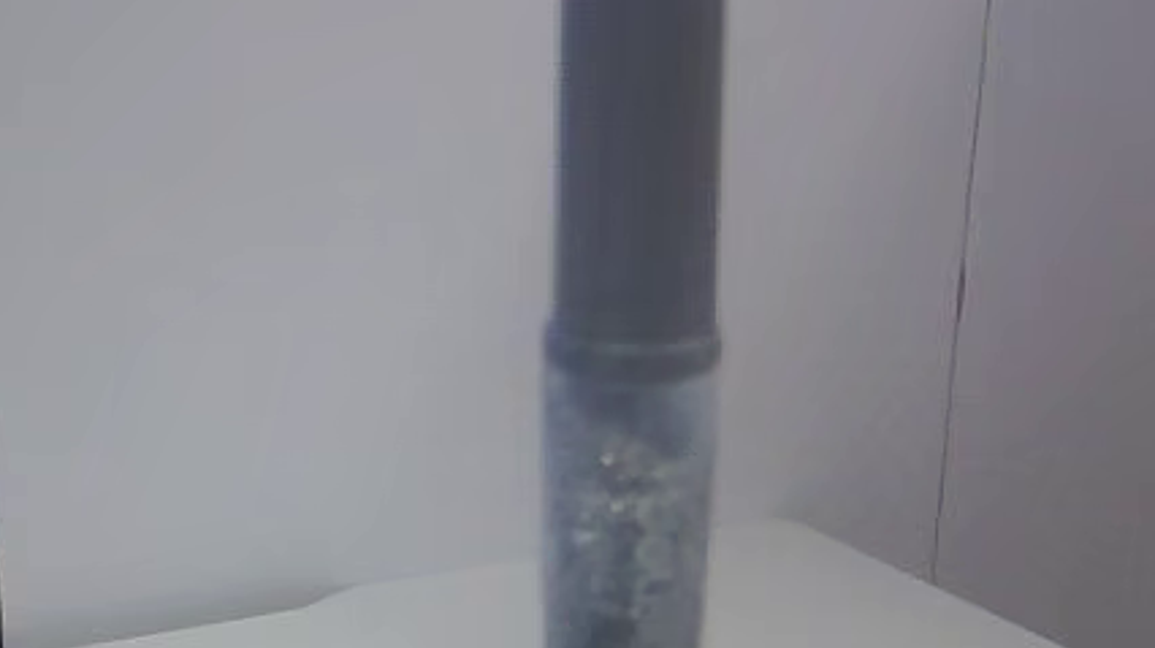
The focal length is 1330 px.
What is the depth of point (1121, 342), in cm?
127.6
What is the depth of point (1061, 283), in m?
1.221
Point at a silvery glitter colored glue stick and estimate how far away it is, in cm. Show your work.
Position in the image: (633, 367)
Edges: (543, 517), (708, 525)
Span in pixels = sqrt((708 - 543)^2 + (525 - 517)^2) = 165 px
Actual span: about 1.3 cm
Depth = focal length * actual span / span in pixels = 1330 * 1.3 / 165 = 10.5 cm
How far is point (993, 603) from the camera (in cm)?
128.6
